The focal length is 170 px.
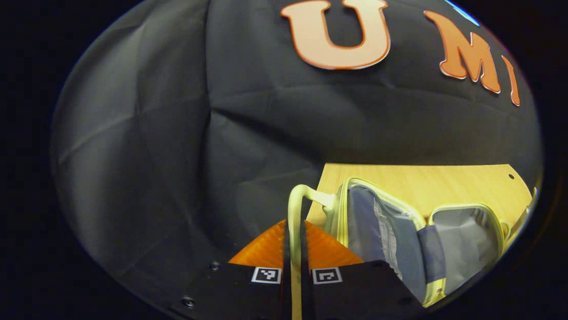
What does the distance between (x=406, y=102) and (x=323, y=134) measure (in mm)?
344

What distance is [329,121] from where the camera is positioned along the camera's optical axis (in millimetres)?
560

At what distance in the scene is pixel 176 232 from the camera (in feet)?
1.48

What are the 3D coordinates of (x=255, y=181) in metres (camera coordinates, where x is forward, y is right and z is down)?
(0.721, -0.128, 0.107)

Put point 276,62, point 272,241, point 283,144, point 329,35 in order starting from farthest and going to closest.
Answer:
point 283,144 > point 276,62 > point 329,35 > point 272,241

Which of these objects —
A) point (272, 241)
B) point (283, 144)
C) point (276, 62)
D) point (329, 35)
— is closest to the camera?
point (272, 241)

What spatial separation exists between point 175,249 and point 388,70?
1.03m

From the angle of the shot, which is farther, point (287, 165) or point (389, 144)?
point (287, 165)

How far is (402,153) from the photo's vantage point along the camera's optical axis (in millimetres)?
543

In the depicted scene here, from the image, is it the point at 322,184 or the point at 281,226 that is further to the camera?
the point at 322,184

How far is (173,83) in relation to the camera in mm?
433

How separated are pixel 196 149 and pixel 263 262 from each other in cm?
59.5

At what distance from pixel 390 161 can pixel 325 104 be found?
0.38 m

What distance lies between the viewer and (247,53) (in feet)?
1.57

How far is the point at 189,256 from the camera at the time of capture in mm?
475

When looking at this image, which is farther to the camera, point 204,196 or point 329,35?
point 204,196

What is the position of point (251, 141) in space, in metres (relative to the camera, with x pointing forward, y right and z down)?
(0.666, -0.135, -0.083)

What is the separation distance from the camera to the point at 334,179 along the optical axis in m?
0.59

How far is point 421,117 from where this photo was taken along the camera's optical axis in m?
0.43

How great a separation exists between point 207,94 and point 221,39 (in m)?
0.28

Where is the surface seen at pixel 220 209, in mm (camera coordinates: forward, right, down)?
(650, -276, 246)

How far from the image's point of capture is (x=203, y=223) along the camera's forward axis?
567mm

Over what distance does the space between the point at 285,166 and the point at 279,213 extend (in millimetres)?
262
